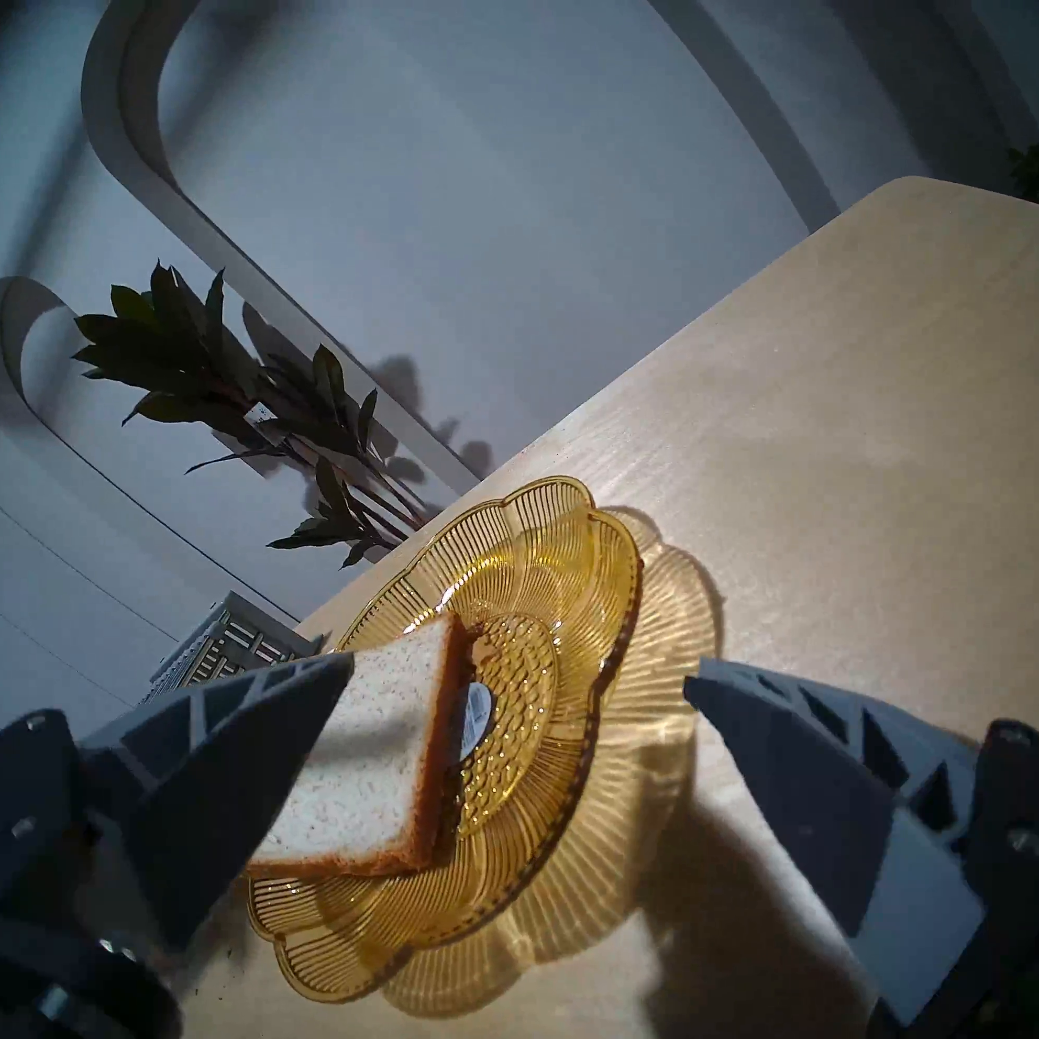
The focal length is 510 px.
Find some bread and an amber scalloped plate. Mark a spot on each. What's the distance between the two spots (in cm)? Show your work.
Bread: at (361, 809), depth ≈ 18.9 cm
Amber scalloped plate: at (538, 571), depth ≈ 24.2 cm
Difference across the image ≈ 11.3 cm
Depth difference = 24.2 − 18.9 = 5.3 cm
Total distance = √(difference across the image² + depth difference²) = √(11.3² + 5.3²) = 12.5 cm
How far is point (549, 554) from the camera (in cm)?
24.0
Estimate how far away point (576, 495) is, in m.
0.225
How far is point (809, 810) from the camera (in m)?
0.072
